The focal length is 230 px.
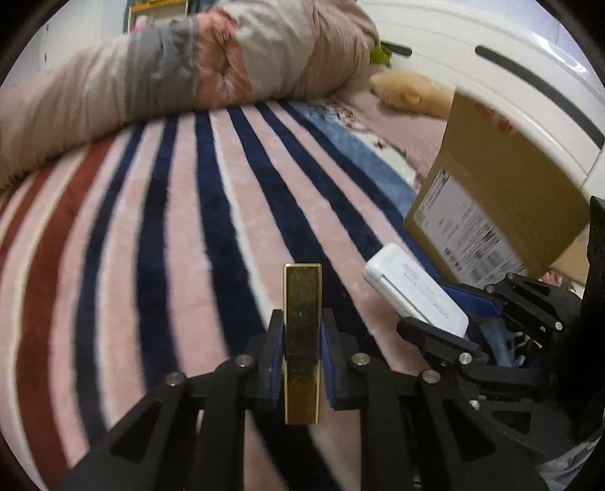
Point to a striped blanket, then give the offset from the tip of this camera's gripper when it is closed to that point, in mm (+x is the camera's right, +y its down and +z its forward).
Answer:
[159, 234], offset (-134, -55, 58)

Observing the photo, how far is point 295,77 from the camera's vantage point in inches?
16.61

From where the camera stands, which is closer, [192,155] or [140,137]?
[192,155]

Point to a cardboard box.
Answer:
(503, 196)

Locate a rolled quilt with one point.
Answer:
(114, 94)

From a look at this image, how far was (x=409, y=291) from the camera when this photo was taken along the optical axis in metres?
0.126

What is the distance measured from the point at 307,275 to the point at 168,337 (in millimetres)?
109

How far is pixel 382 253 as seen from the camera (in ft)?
0.454

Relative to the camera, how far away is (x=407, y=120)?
14.94 inches

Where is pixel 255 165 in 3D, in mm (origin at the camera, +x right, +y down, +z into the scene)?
(-60, -119, 284)

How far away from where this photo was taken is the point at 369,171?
12.65 inches

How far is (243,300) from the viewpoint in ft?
0.547

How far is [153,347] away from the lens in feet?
0.421

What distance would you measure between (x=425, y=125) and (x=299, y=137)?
24.9 centimetres

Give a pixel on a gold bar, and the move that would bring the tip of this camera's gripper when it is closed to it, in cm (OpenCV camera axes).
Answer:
(303,340), offset (0.1, 0.8, -2.0)

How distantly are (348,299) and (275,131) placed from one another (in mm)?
324

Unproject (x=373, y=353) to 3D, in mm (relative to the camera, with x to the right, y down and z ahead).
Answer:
(54, 74, 157)

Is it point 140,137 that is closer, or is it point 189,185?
point 189,185

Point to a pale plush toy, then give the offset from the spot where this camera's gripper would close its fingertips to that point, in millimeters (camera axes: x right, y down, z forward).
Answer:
(412, 94), offset (228, -365, 219)

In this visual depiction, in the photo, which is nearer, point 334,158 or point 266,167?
point 266,167

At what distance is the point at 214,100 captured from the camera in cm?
39.4

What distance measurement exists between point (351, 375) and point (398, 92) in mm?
503
